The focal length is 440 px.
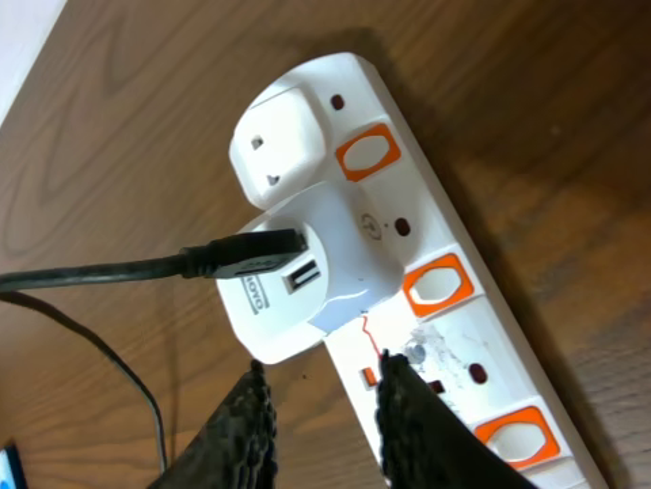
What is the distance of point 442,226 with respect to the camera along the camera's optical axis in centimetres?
15.4

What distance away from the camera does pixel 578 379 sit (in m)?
0.15

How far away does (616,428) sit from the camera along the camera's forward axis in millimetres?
145

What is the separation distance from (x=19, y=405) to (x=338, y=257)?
0.46 m

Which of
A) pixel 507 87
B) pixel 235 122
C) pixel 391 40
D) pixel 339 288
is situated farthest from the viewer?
pixel 235 122

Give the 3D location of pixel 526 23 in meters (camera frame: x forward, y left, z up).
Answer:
(0.153, -0.070, 0.076)

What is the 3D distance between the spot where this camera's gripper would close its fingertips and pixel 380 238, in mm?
62

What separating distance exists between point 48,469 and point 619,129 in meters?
0.50

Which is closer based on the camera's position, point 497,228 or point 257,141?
point 497,228

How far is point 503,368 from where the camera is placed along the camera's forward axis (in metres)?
0.14

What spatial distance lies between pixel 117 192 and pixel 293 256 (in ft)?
0.73

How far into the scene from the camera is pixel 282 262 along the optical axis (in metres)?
0.14

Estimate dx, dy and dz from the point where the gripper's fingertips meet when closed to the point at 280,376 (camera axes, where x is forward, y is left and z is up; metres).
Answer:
(0.133, 0.020, -0.034)

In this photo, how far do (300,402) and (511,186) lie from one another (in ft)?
0.46

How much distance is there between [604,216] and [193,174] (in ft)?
0.68

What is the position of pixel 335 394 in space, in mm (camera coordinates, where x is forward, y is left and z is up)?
(208, -5, -71)

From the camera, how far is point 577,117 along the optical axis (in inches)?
5.76

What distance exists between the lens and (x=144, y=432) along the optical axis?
303 millimetres

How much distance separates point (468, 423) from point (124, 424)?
10.64 inches

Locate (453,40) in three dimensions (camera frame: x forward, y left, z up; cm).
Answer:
(16.7, -4.9, 7.7)

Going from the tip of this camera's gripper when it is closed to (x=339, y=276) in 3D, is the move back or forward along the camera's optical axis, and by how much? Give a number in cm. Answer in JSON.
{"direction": "forward", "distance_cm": 3.8}

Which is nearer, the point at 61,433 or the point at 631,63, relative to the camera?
the point at 631,63

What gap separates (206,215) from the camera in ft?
0.83

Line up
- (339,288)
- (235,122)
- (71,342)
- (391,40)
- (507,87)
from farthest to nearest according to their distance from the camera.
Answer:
(71,342)
(235,122)
(391,40)
(507,87)
(339,288)

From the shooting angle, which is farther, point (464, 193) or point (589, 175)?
point (464, 193)

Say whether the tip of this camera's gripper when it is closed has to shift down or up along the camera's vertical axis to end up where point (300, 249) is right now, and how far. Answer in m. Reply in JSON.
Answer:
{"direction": "up", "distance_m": 0.033}

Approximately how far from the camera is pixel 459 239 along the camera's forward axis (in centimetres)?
15.4
